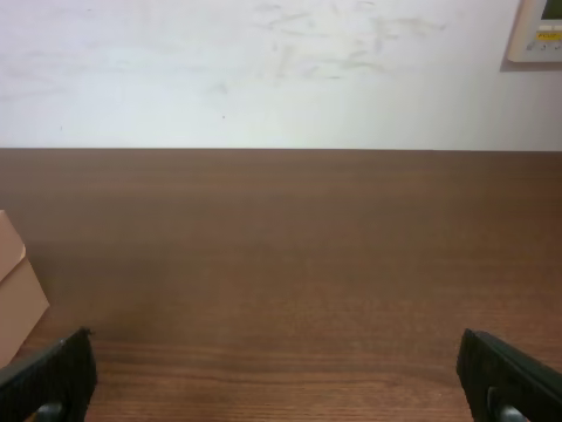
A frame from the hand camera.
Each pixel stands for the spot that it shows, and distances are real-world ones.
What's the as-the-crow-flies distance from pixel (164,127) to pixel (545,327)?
~55.2 centimeters

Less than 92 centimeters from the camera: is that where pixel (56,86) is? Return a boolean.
True

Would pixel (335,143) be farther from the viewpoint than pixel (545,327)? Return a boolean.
True

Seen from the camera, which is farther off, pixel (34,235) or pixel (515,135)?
Pixel (515,135)

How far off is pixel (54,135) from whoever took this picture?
~61.5 centimeters

